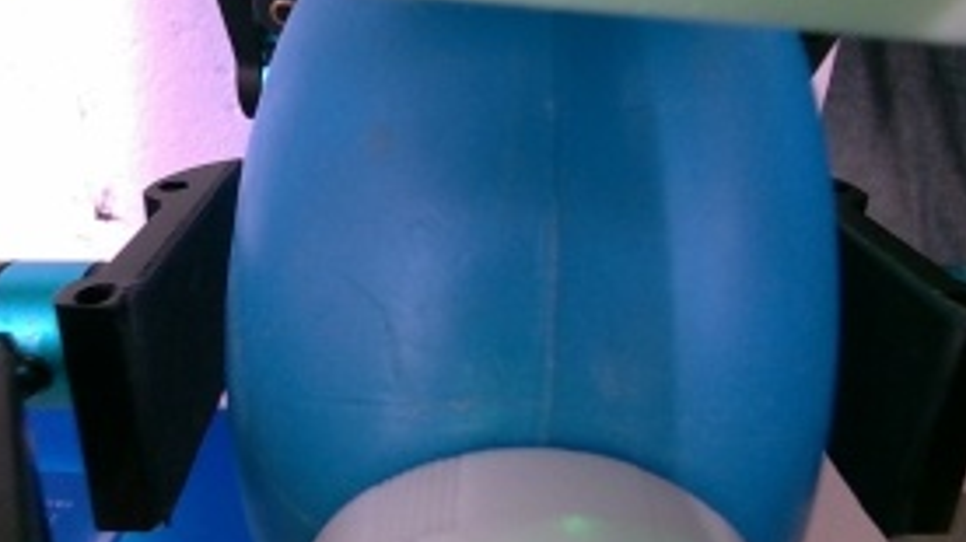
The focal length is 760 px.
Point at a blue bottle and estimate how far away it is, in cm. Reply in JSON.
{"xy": [533, 250], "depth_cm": 5.8}
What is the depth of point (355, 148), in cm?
6.2
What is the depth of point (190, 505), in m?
0.263
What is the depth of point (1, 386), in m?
0.062
